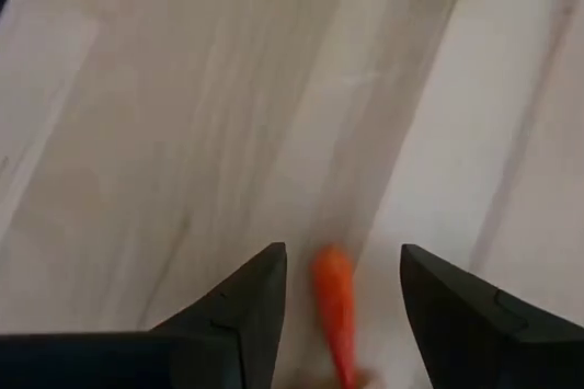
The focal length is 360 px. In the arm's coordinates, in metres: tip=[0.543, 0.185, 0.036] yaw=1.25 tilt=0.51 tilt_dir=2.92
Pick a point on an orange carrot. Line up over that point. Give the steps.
Orange carrot: pixel (333, 285)
Where the gripper would land: (343, 258)
Error right in the picture: about -0.004 m
Error up in the picture: about -0.010 m
Picture right, in the arm's axes = (cos(yaw), sin(yaw)) = (cos(1.25), sin(1.25)) = (0.315, 0.949)
Picture up, in the arm's axes = (-sin(yaw), cos(yaw)) = (-0.949, 0.315)
Move = error right * picture right + error up * picture up = -0.004 * (0.315, 0.949) + (-0.010) * (-0.949, 0.315) = (0.008, -0.007) m
Target = tip + move = (0.543, 0.185) + (0.008, -0.007) = (0.551, 0.178) m
Length of the move = sqrt(0.008^2 + (-0.007)^2) = 0.011 m
Lined up already (within 0.02 m)? 0.011 < 0.02, so yes
